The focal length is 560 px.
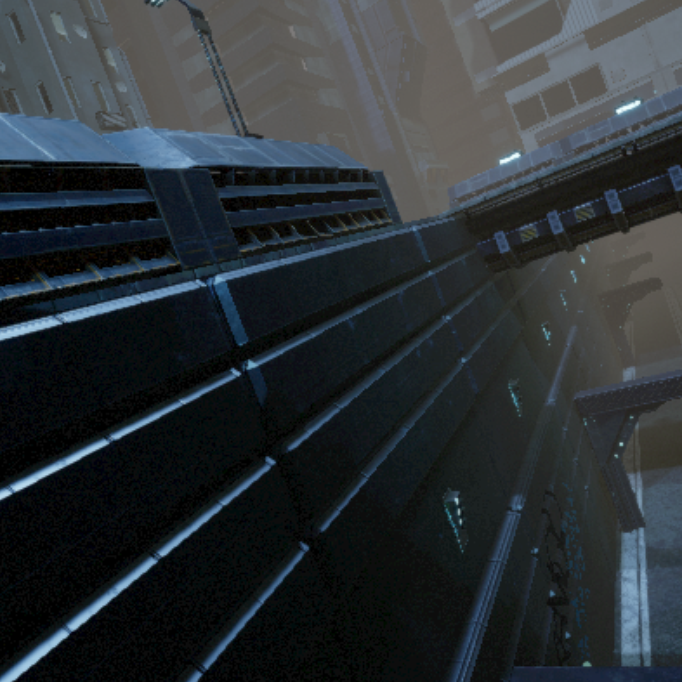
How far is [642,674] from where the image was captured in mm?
7869

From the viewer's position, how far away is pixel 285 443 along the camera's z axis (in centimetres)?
602

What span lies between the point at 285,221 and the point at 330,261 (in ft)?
2.97

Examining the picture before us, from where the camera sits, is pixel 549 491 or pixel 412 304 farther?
pixel 549 491

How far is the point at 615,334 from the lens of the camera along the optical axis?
34070 mm

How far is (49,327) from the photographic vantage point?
161 inches

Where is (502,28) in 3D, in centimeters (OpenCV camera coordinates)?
(1480, -2865, 4767)

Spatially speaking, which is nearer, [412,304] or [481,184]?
[412,304]

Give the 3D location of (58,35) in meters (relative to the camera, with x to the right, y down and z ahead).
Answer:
(-11.72, -12.76, 22.49)

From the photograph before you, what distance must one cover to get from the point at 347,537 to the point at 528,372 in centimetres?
1072

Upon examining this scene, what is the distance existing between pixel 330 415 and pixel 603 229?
9.46m

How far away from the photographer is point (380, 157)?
4759cm

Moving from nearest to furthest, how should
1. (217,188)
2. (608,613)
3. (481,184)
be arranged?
(217,188)
(608,613)
(481,184)

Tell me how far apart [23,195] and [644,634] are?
1723cm

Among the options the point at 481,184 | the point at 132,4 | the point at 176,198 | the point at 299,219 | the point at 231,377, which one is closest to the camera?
the point at 231,377

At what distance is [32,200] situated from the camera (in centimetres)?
473

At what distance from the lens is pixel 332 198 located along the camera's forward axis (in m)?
9.75

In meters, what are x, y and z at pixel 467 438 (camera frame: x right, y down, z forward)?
(2.41, 1.78, 10.59)

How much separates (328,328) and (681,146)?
365 inches

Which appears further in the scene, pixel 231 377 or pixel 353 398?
pixel 353 398

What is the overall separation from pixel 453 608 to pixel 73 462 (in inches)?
250

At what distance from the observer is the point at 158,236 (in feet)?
18.9

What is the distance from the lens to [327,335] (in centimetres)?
709
